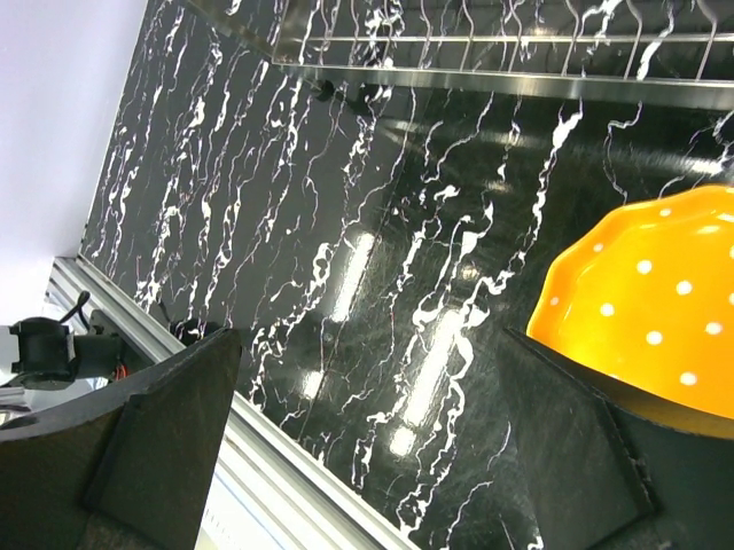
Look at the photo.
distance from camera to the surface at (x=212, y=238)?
22.4in.
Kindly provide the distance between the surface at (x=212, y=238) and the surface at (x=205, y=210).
1.7in.
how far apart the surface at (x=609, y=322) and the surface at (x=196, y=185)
20.4in.
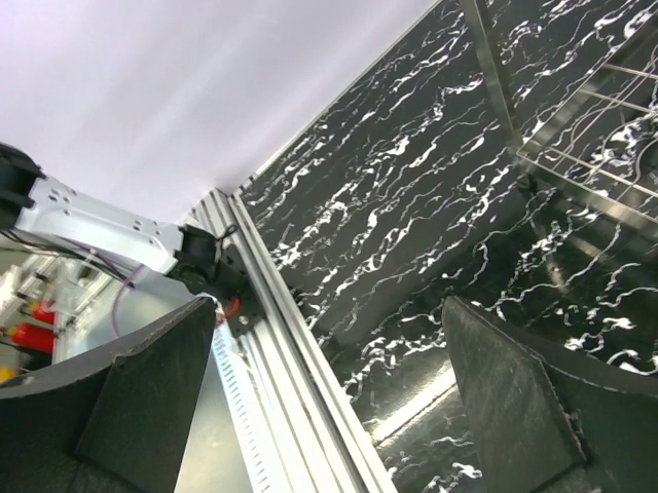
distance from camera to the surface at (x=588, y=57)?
21.6in.
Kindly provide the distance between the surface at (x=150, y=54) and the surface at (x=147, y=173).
9.3in.
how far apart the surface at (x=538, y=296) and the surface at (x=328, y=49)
26.3in.
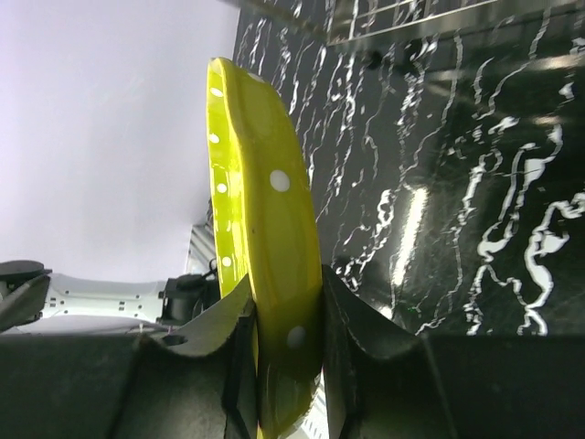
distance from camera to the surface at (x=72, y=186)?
30.7in.
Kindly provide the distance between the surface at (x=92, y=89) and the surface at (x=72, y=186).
8.4in.
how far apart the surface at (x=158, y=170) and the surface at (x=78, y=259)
11.0in.
